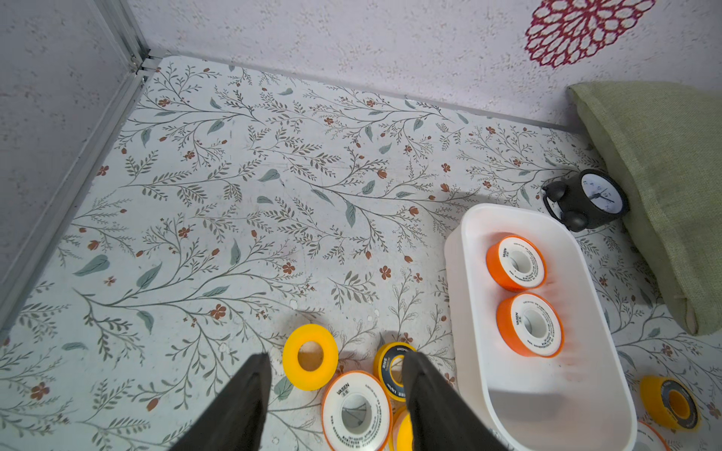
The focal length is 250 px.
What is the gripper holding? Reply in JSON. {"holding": null}
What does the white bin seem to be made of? It seems to be made of plastic.
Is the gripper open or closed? The gripper is open.
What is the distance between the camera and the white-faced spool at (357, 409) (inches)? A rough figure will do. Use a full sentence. The distance from the camera to the white-faced spool at (357, 409) is 11 inches.
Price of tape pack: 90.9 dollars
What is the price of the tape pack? The tape pack costs 90.9 dollars.
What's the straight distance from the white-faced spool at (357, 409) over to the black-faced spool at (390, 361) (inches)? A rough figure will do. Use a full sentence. Taking depth into account, the white-faced spool at (357, 409) and the black-faced spool at (390, 361) are 2 inches apart.
